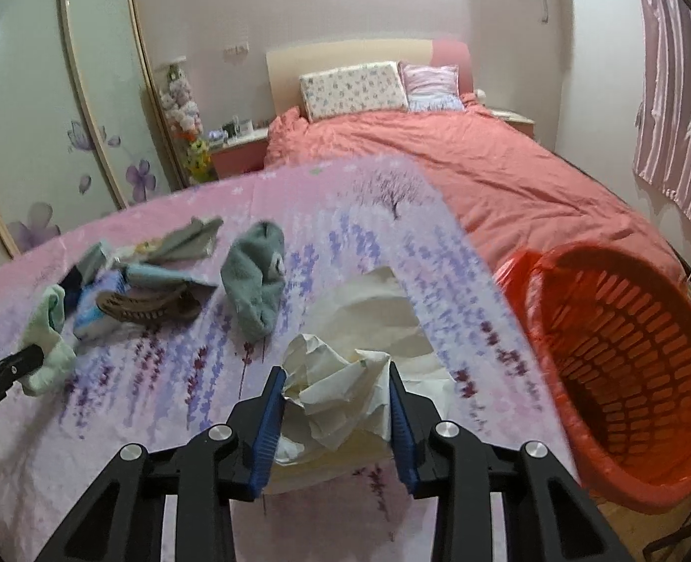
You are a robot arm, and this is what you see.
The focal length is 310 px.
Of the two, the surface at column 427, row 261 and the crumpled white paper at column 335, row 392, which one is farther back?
The surface at column 427, row 261
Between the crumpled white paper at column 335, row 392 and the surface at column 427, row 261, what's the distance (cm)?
Around 17.7 cm
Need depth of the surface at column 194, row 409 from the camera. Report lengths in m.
Around 0.162 m
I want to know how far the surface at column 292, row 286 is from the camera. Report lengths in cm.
Around 23.9 cm
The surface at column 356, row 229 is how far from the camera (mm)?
Around 293 mm
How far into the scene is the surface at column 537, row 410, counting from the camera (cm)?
Around 14.1 cm
